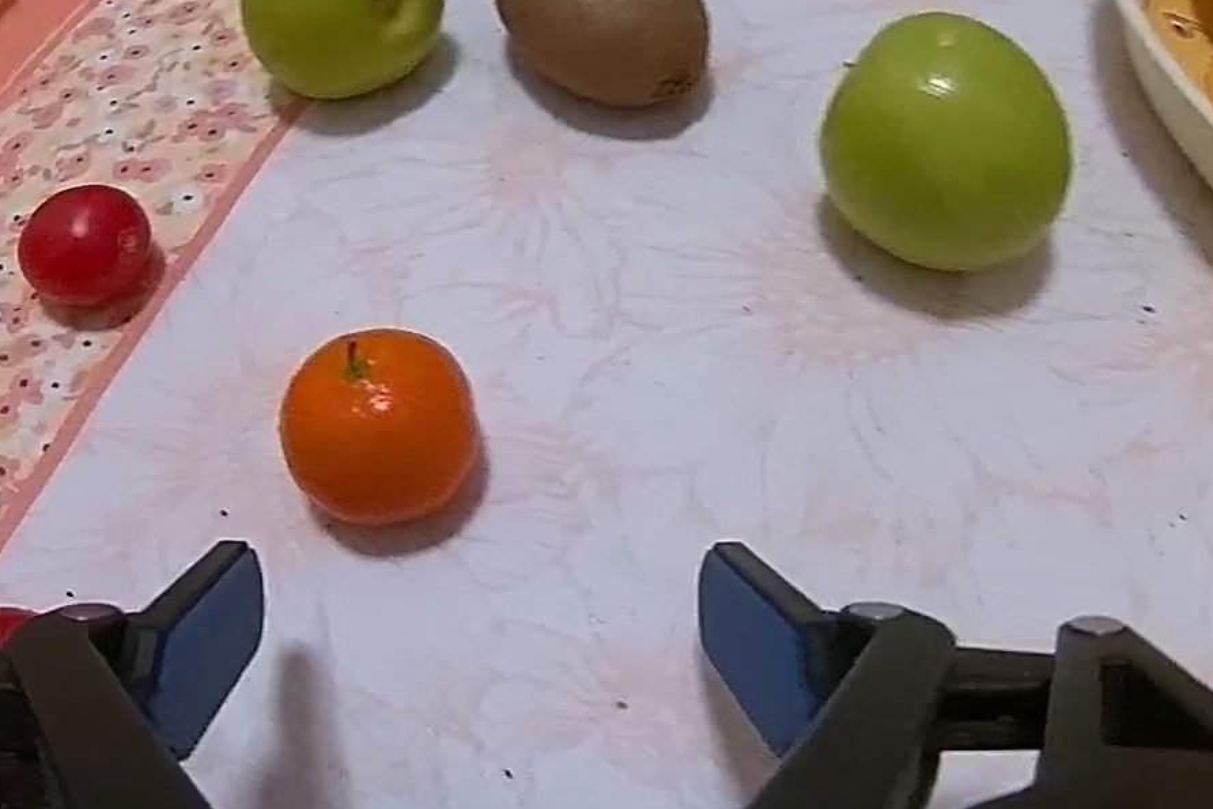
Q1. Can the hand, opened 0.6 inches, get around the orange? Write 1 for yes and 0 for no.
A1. 0

